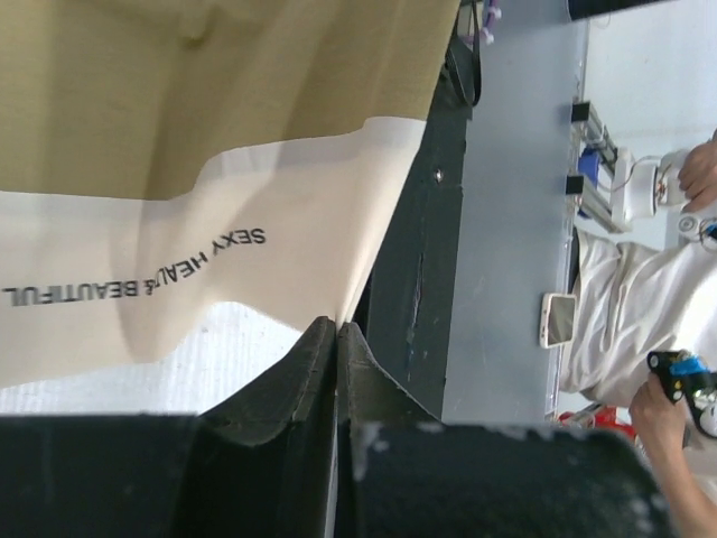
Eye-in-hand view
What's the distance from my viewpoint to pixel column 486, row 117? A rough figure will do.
20 in.
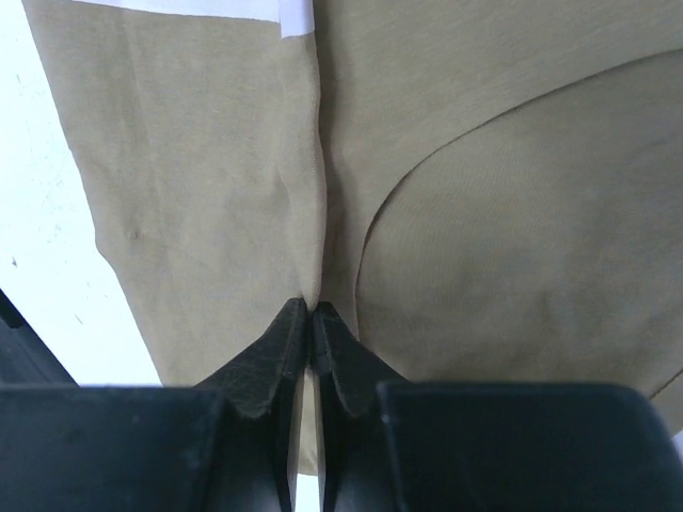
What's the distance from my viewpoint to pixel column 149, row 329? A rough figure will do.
8 in.
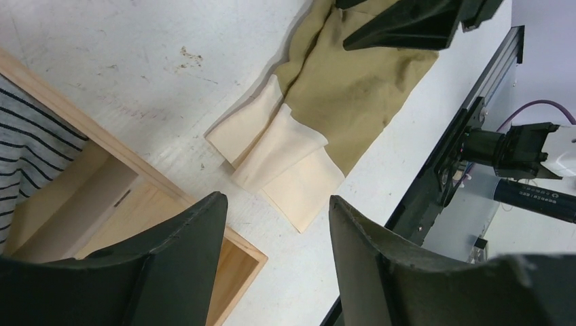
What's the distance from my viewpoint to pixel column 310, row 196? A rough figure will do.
12 in.
